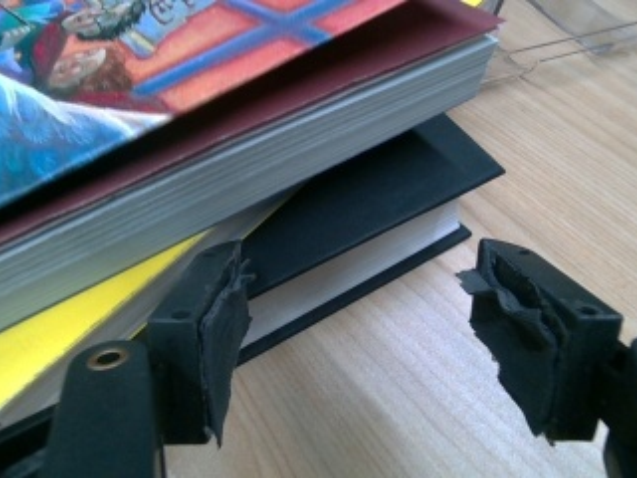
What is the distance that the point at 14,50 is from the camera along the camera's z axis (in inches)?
3.77

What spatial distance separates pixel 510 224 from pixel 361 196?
3.16 inches

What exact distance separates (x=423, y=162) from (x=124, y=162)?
0.092 m

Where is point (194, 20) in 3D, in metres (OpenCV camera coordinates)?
(-0.027, -0.047, 0.092)

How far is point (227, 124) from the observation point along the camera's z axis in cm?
8.7

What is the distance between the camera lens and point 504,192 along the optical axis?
18.5cm

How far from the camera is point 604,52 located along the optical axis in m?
0.250

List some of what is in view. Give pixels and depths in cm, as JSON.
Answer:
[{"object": "illustrated book", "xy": [52, 98], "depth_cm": 8.2}, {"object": "black book", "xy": [371, 198], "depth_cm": 13.0}, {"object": "yellow book", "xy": [22, 359], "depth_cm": 8.2}]

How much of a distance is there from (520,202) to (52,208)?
17.1cm

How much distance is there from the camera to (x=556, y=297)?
0.071 meters

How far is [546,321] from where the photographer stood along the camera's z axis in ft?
0.241

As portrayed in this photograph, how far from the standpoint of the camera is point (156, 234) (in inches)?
3.60

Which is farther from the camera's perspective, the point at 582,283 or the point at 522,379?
the point at 582,283

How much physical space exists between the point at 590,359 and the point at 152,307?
0.252 feet

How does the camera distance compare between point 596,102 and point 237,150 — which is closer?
point 237,150

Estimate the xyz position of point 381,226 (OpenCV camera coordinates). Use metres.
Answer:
(0.018, -0.004, 0.125)

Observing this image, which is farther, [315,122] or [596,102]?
[596,102]

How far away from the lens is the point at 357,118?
0.104 meters
